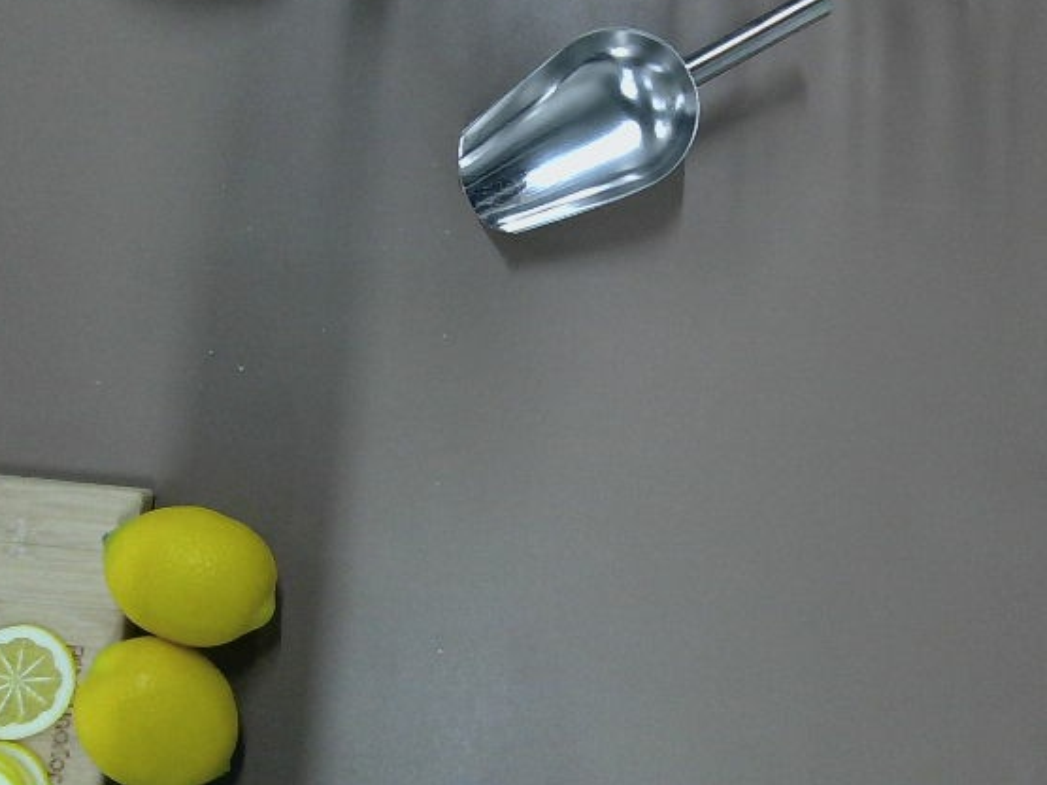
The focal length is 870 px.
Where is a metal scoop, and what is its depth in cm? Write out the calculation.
Location: (583, 127)
Edge pixels: (462, 188), (831, 3)
Apparent size = sqrt((831 - 462)**2 + (188 - 3)**2) = 413 px
Actual size ~ 24.1 cm
Depth = focal length * actual size / apparent size = 870 * 24.1 / 413 = 50.8 cm
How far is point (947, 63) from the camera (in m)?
0.57
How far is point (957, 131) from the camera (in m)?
0.56
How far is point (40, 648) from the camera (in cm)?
45.9
